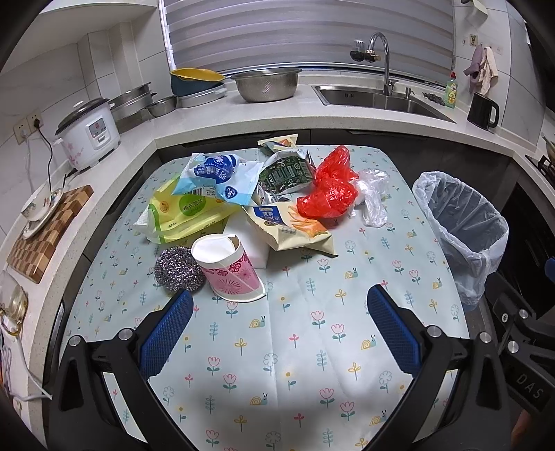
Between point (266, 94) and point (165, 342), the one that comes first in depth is point (165, 342).
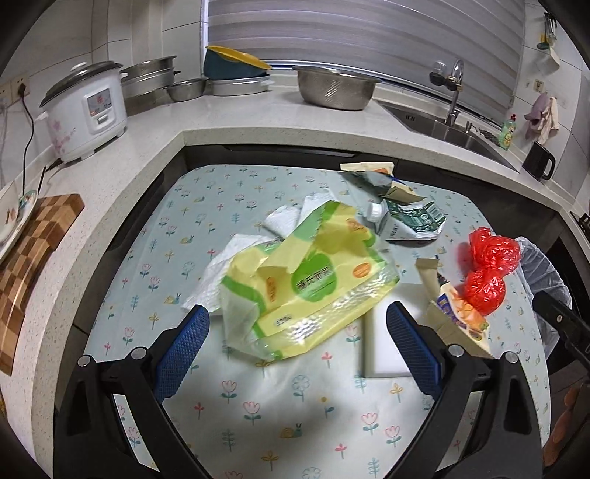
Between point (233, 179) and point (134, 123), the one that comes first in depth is point (233, 179).
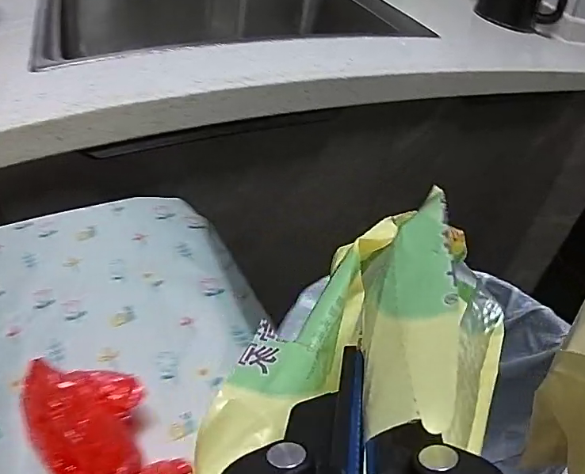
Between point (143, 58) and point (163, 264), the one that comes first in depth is point (163, 264).
